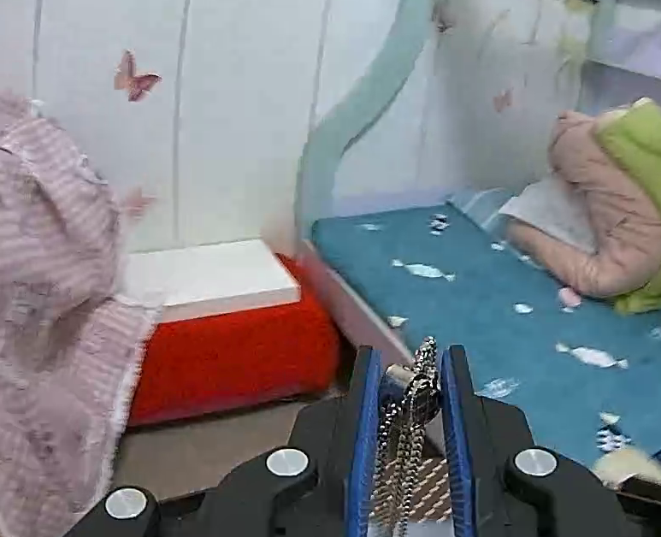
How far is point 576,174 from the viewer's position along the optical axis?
53.84 inches

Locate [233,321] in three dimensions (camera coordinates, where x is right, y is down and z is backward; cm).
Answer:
(-23.9, 13.2, -127.8)

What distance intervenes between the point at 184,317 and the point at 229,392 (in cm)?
24.8

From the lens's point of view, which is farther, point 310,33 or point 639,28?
point 639,28

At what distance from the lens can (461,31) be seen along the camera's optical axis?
5.044ft

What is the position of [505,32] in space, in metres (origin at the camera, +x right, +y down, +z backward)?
(0.585, -0.809, -1.598)

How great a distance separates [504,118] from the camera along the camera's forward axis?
1.76 meters

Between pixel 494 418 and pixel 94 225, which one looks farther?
pixel 94 225

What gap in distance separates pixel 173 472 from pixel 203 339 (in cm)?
36.2

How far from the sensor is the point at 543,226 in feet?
4.74

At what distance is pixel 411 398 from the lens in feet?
0.40

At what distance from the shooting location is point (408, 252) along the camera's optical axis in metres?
1.48

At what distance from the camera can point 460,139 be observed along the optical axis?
5.681ft

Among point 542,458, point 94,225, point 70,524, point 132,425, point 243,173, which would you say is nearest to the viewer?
point 542,458

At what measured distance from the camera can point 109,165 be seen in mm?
1317

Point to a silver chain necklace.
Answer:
(410, 424)

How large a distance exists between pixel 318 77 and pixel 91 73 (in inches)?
25.30

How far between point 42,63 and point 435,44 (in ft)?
3.83
